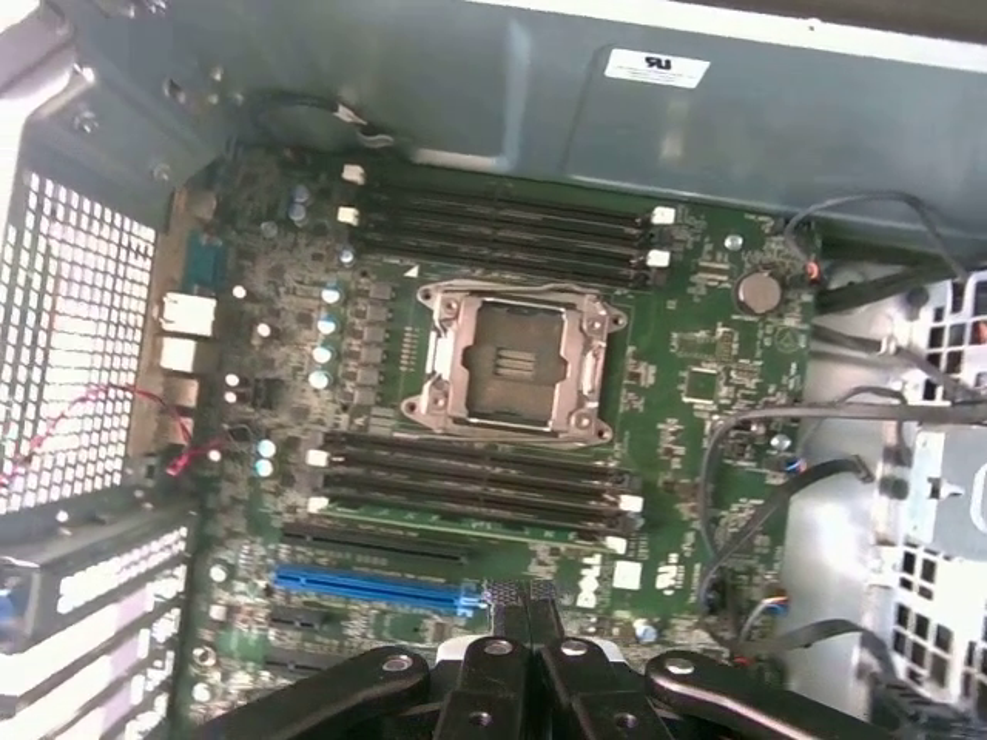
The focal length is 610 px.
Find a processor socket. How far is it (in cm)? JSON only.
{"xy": [515, 353], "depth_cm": 29.8}
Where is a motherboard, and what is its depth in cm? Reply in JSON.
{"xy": [474, 376], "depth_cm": 29.6}
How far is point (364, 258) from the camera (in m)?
0.30
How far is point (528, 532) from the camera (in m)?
0.29
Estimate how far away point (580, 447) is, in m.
0.30
